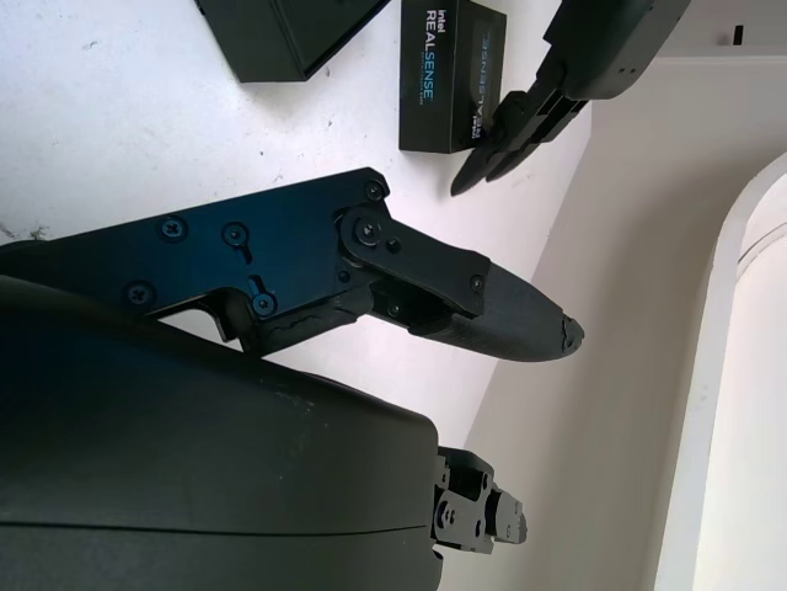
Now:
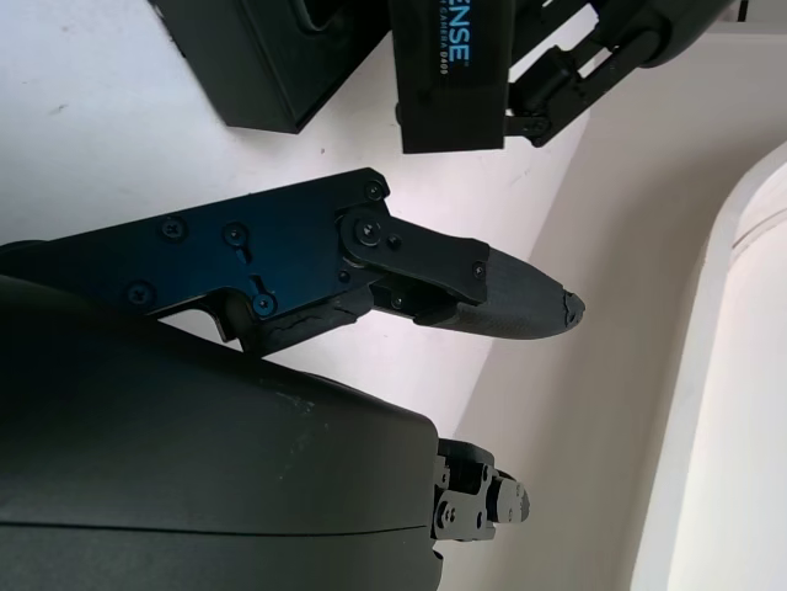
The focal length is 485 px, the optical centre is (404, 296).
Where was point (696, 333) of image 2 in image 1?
[708, 336]
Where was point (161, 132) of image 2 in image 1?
[178, 79]
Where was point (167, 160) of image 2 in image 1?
[184, 108]
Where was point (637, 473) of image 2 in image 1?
[655, 485]
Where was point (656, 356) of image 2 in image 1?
[668, 366]
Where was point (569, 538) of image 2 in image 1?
[587, 555]
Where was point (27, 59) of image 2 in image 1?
out of view
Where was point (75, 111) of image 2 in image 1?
[100, 46]
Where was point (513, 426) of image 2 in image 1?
[525, 440]
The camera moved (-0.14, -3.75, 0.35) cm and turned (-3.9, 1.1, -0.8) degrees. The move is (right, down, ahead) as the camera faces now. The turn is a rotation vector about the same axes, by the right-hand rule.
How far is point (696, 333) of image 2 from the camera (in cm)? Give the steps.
Same point in image 1: (708, 336)
Lens distortion: small
Without the rotation = (708, 336) rotated by (3.9, -1.1, 0.8) degrees = (694, 307)
Parallax in y = 307 - 333 = -26 px
Pixels from centre = 307 - 296 = 11 px
Depth = (focal length * move down - pixels from centre * move ahead) / parallax = (485 * (-3.75) - 11 * 0.35) / (-26) = (-1818.75 - 3.85) / (-26) = -1822.6 / (-26) = 70.1 cm
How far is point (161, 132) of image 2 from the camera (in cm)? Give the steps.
Same point in image 1: (178, 79)
Lens distortion: small
Without the rotation = (178, 79) rotated by (3.9, -1.1, 0.8) degrees = (162, 32)
Parallax in y = 32 - 132 = -100 px
Pixels from centre = 32 - 296 = -264 px
Depth = (focal length * move down - pixels from centre * move ahead) / parallax = (485 * (-3.75) - (-264) * 0.35) / (-100) = (-1818.75 - (-92.4)) / (-100) = -1726.35 / (-100) = 17.3 cm
